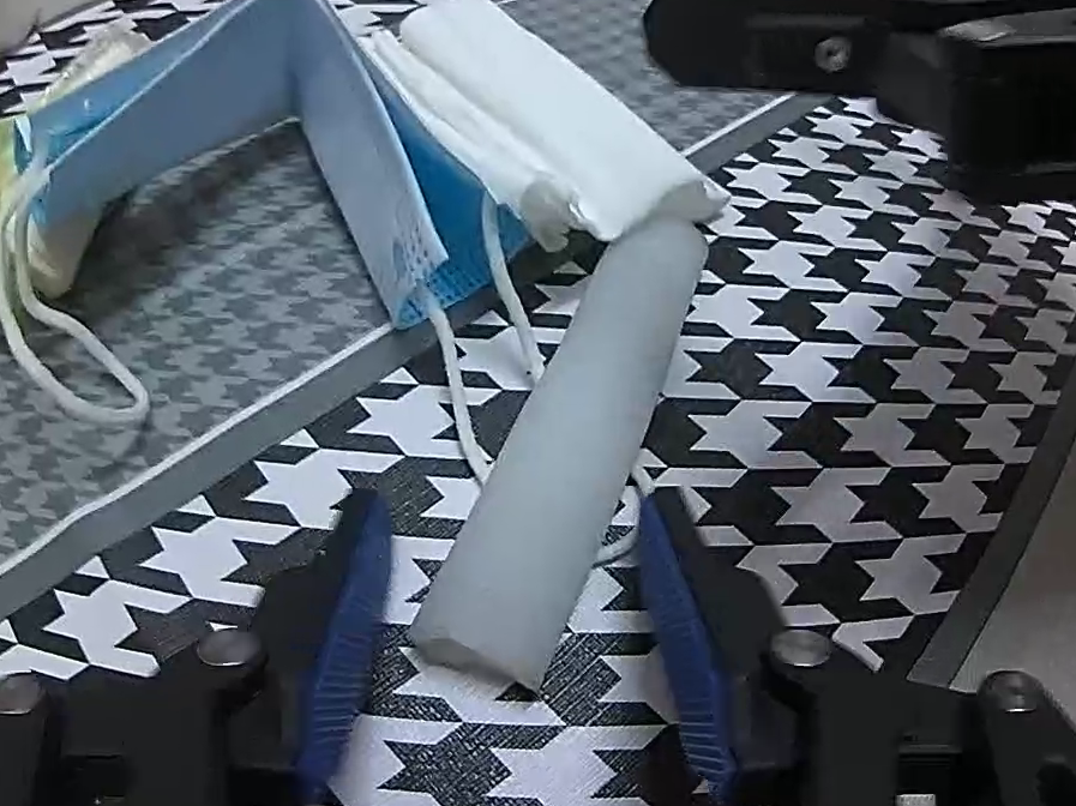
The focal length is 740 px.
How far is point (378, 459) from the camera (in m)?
0.139
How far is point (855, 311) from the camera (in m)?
0.172
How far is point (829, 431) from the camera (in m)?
0.149
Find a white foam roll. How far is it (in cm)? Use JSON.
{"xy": [496, 609], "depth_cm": 11.0}
